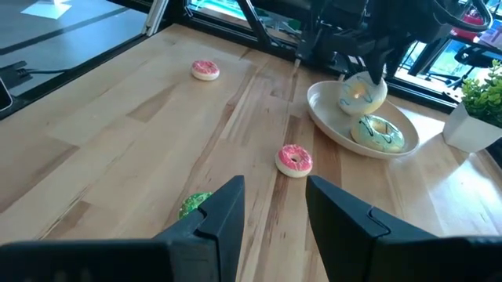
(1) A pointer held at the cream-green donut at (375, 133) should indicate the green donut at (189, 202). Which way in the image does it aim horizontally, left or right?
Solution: left
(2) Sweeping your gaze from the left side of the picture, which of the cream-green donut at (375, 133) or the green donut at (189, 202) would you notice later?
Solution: the cream-green donut
